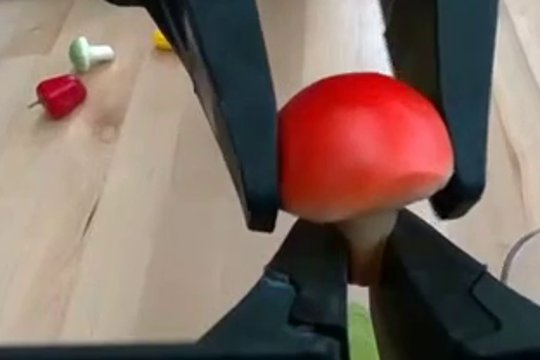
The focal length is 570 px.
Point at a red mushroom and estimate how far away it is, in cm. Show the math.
Pixel: (367, 151)
Edges: (310, 219), (407, 86)
Apparent span = √((407 - 310)² + (219 - 86)²) = 165 px
Physical span ≈ 2.5 cm
Depth = focal length · physical span / apparent span = 570 · 2.5 / 165 = 8.6 cm
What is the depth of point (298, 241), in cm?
8.6
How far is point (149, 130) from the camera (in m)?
0.446
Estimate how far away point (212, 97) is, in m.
0.091
